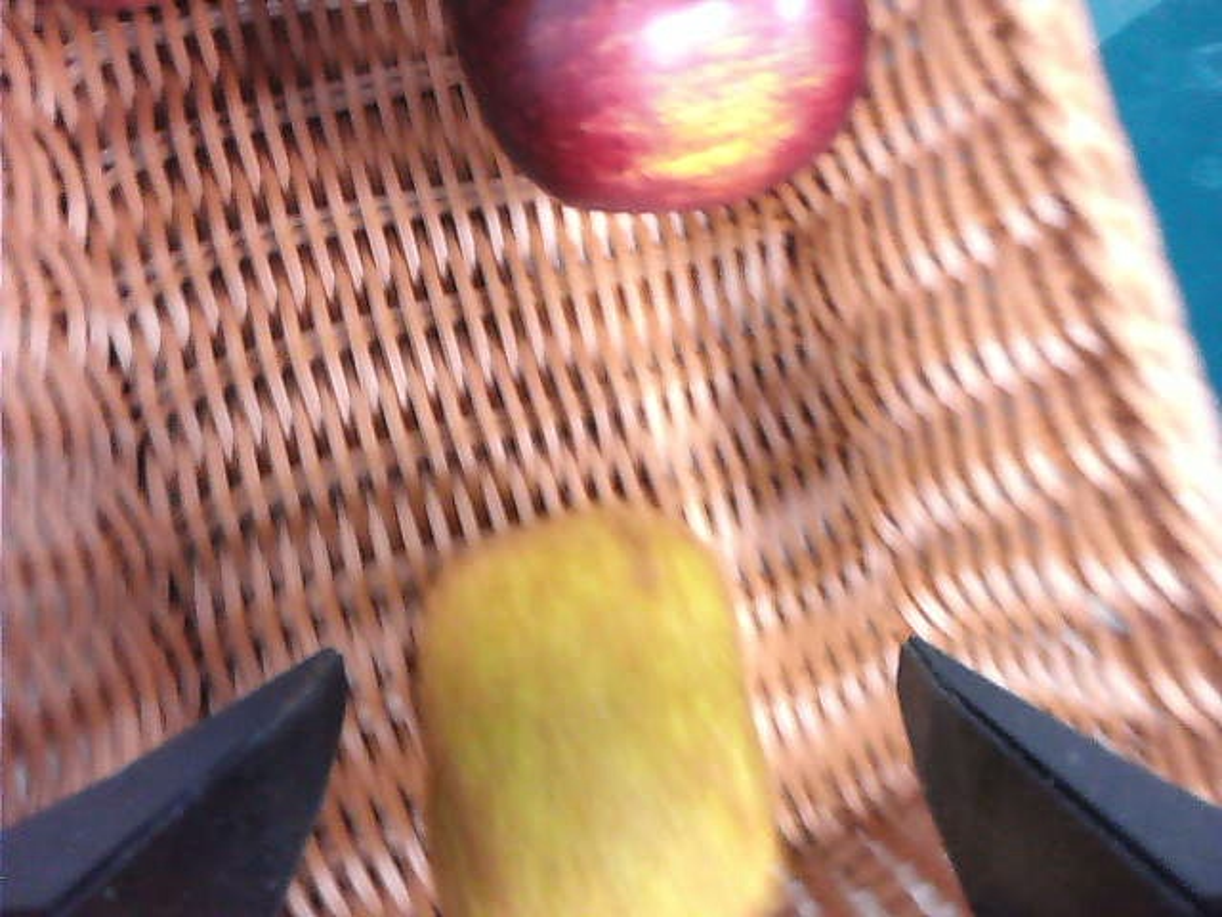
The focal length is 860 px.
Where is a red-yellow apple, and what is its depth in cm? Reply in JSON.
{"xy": [661, 86], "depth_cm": 12.5}
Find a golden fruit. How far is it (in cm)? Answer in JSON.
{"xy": [594, 719], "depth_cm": 11.6}
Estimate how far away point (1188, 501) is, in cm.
13.1
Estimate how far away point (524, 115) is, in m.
0.14
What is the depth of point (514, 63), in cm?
13.1
